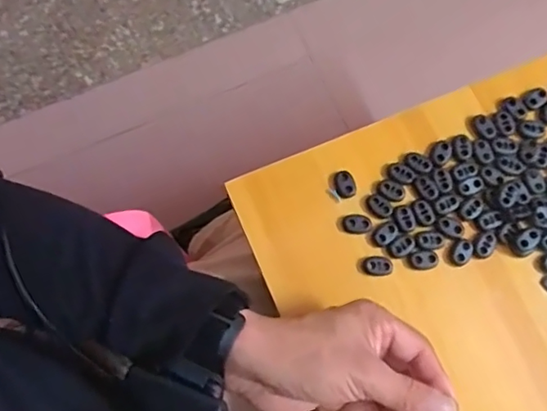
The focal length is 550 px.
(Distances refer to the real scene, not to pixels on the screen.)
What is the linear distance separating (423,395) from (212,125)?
0.74m

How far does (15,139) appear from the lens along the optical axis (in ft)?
3.05

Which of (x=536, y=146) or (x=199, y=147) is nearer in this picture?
(x=536, y=146)

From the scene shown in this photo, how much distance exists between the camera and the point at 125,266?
1.181 feet

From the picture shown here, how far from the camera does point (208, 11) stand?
3.289 feet

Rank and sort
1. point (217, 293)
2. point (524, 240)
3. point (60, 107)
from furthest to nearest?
point (60, 107), point (524, 240), point (217, 293)

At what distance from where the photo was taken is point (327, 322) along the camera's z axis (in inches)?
13.58

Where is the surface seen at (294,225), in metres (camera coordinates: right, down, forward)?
(0.016, 0.016, 0.432)

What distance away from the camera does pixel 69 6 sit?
1010 millimetres

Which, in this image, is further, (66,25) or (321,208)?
(66,25)

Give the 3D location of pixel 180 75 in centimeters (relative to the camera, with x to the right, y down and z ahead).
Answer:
(-16.5, -23.0, 97.3)

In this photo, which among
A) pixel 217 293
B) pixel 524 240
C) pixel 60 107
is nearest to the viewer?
pixel 217 293

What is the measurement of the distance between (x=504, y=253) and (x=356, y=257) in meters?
0.11

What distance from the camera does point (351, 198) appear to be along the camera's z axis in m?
0.43

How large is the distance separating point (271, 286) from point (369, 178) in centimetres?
11.4

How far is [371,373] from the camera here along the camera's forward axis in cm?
33.0

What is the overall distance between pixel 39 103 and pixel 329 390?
2.708ft

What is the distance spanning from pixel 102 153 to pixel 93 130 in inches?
1.69

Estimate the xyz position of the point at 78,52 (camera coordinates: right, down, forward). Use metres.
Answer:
(-0.351, -0.274, 0.973)

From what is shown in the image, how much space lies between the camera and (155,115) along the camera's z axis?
0.98 meters

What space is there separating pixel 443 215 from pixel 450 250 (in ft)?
0.09

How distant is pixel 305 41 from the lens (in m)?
1.02

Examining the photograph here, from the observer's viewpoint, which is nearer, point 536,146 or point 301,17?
point 536,146
